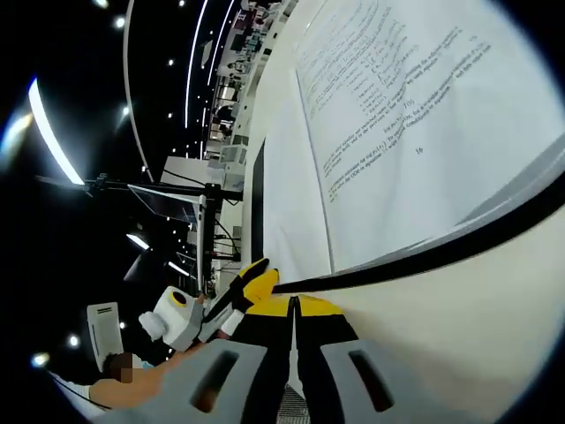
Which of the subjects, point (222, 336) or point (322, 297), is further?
point (222, 336)

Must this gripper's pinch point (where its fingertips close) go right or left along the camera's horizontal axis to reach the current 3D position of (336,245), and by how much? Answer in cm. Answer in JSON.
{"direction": "right", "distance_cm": 2.5}

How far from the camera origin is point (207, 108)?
15.144 feet

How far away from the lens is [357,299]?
102 mm

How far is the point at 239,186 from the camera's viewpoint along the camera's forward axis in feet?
12.863

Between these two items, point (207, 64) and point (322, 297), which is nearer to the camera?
point (322, 297)

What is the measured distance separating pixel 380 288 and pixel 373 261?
19 millimetres

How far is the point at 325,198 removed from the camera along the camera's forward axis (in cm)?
13.1

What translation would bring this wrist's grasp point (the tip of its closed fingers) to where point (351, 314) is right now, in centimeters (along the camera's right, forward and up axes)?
(3.6, -2.1, -0.2)

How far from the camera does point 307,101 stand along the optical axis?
17.4 cm

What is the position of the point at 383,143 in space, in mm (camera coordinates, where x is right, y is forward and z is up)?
(47, 80, 36)

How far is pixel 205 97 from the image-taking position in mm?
4459

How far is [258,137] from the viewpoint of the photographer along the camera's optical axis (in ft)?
1.638

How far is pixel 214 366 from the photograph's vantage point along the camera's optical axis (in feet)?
0.141

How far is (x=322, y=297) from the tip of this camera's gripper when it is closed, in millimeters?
26

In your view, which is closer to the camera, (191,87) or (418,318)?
(418,318)

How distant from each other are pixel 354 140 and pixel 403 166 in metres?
0.043

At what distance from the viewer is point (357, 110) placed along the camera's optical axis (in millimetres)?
100

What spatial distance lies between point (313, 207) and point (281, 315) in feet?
0.289

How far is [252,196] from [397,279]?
1.316ft

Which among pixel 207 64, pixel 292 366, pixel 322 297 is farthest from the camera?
pixel 207 64

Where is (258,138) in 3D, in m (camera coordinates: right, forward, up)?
(-0.091, 0.498, 0.223)

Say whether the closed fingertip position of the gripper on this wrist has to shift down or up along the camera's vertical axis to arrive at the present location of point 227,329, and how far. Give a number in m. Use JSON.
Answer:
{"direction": "down", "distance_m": 0.070}

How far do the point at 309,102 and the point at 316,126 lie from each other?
4.5cm

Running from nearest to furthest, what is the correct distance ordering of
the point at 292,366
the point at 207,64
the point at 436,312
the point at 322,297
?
the point at 436,312 < the point at 322,297 < the point at 292,366 < the point at 207,64

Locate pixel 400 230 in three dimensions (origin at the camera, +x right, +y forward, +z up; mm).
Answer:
(47, 69, -6)

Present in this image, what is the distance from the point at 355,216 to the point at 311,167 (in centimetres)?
7.4
